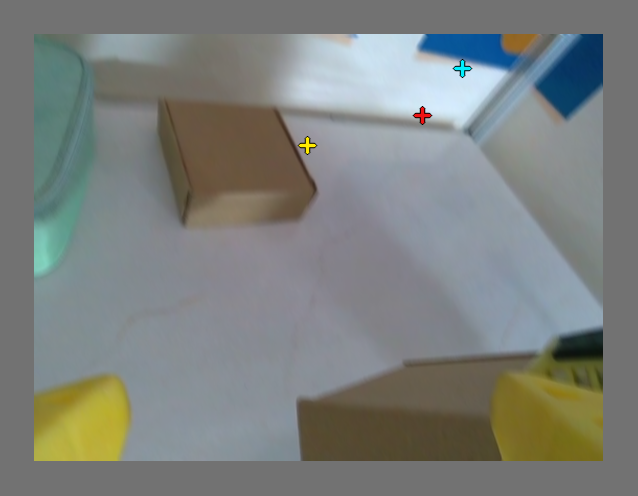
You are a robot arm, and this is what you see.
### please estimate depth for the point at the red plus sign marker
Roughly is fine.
It's roughly 826mm from the lens.

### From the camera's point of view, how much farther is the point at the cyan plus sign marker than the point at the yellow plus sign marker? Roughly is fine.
It's 134mm deeper.

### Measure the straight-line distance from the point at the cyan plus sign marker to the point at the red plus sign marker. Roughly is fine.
roughly 110mm

